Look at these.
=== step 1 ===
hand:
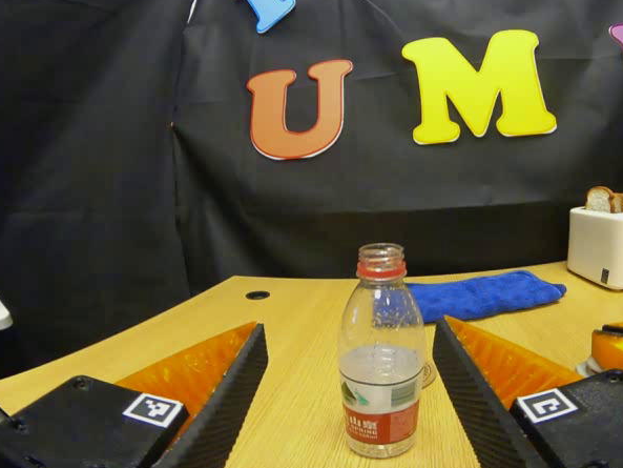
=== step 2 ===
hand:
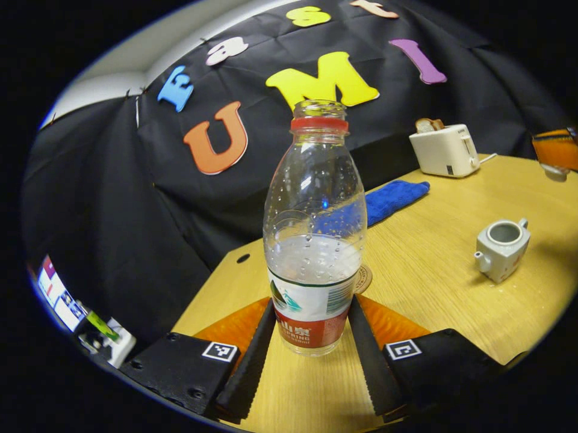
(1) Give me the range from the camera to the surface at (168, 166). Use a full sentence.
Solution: The picture puts the surface at (168, 166) at a depth of 65.0 cm.
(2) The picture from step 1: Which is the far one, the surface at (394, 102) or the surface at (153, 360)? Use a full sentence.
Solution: Comparing the surface at (153, 360) and the surface at (394, 102), the more distant object is the surface at (394, 102).
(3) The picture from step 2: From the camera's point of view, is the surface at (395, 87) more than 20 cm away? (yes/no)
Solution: Yes.
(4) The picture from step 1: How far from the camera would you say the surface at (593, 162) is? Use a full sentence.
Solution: The camera sees the surface at (593, 162) at a depth of 48.0 cm.
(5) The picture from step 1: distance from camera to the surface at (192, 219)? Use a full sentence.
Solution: The distance between the lens and the surface at (192, 219) is 81.7 cm.
